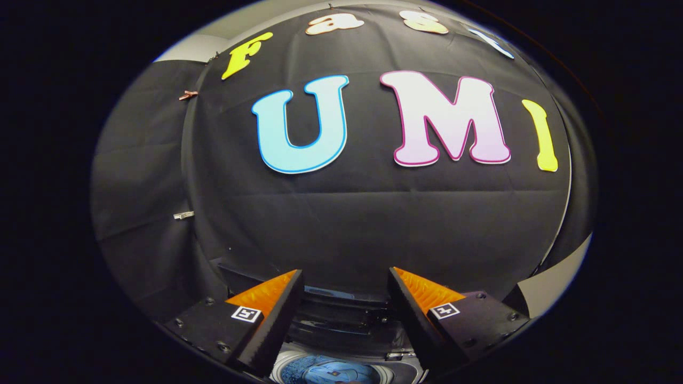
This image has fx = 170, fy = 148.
[request] Looking at this photo, what's the depth of pixel (241, 101)? Give it in cm. Just the number.
[reply] 45.6
[request] Report the depth value at pixel (446, 208). Give it in cm. Just the number.
[reply] 39.7
[request] What distance separates pixel (241, 101) from pixel (411, 94)? Give it in cm. Just the number.
[reply] 57.3
[request] What's the depth of pixel (411, 94) in this frame? Give it in cm. Just the number.
[reply] 35.2
[request] From the camera, how far is pixel (351, 170)? Give it in cm. Just the number.
[reply] 43.5
[request] So how far away from us is pixel (375, 99) in this picture? Give it in cm. Just the number.
[reply] 37.8
[request] How do pixel (454, 147) and pixel (255, 82) compare, which is closer to the camera?
[reply] pixel (454, 147)
